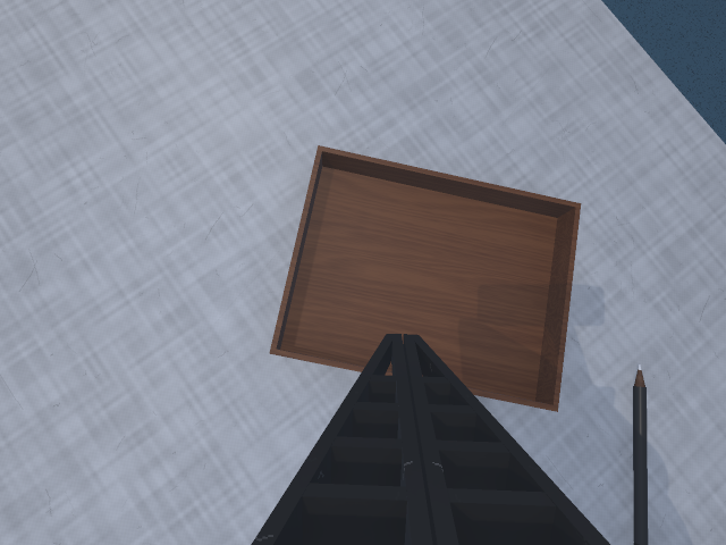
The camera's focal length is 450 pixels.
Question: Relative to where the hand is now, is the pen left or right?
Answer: right

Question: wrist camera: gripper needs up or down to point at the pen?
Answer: down

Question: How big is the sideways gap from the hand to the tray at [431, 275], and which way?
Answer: right 31 mm

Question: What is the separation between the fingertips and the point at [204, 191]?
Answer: roughly 229 mm

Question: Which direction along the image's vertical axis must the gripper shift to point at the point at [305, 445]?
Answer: down

